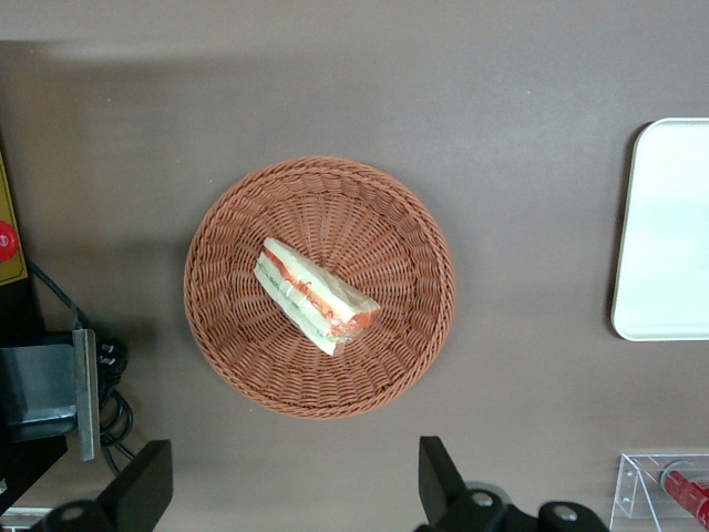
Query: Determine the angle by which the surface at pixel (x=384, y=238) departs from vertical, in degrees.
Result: 77
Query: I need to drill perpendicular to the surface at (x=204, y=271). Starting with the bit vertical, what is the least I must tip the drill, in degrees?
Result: 62
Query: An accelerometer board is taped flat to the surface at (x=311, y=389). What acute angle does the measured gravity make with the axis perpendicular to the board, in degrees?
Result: 53
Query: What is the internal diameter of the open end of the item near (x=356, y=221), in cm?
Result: 27.3
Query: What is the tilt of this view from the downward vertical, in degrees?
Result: 11
